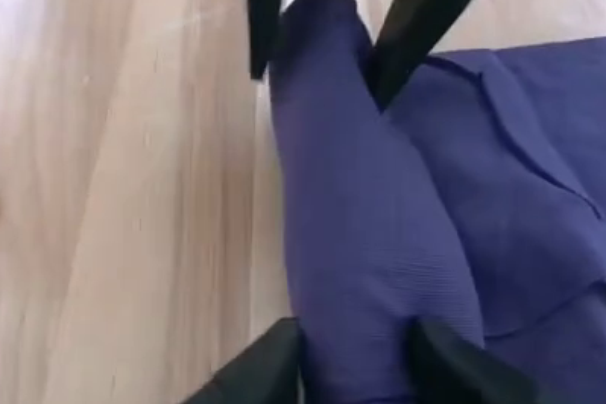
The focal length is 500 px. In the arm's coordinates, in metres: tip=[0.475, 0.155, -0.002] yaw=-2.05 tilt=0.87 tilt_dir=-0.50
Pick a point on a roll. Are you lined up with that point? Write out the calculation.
Roll: pixel (356, 236)
Going straight down, the gripper lands at: (360, 335)
Error right in the image ≈ -0.003 m
Error up in the image ≈ 0.018 m
Image right, in the arm's axes = (cos(yaw), sin(yaw)) = (cos(-2.05), sin(-2.05)) = (-0.461, -0.887)
Image up, in the arm's axes = (-sin(yaw), cos(yaw)) = (0.887, -0.461)
Move = error right × image right + error up × image up = -0.003 × (-0.461, -0.887) + 0.018 × (0.887, -0.461) = (0.017, -0.006) m
Goal = tip + move = (0.475, 0.155) + (0.017, -0.006) = (0.492, 0.149) m
Length of the move = √(0.017² + (-0.006)²) = 0.018 m
Lined up (within 0.02 m)? 0.018 < 0.02, so yes
